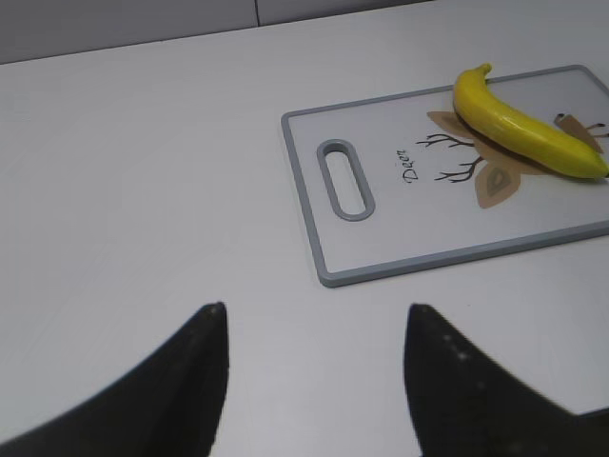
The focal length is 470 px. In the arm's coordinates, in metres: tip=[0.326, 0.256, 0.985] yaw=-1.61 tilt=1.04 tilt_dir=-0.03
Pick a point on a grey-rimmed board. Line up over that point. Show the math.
Grey-rimmed board: at (328, 276)
Going straight down, the gripper lands: below the image
Error right in the image: about 0.011 m
Error up in the image: about 0.152 m
Image right, in the arm's axes = (cos(yaw), sin(yaw)) = (cos(-1.61), sin(-1.61)) = (-0.039, -0.999)
Image up, in the arm's axes = (-sin(yaw), cos(yaw)) = (0.999, -0.039)
Move = error right * image right + error up * image up = 0.011 * (-0.039, -0.999) + 0.152 * (0.999, -0.039) = (0.151, -0.017) m
Goal = tip + move = (0.326, 0.256) + (0.151, -0.017) = (0.477, 0.239) m
Length of the move = sqrt(0.151^2 + (-0.017)^2) = 0.152 m
Lined up to begin with (within 0.02 m)? 0.152 >= 0.02, so no
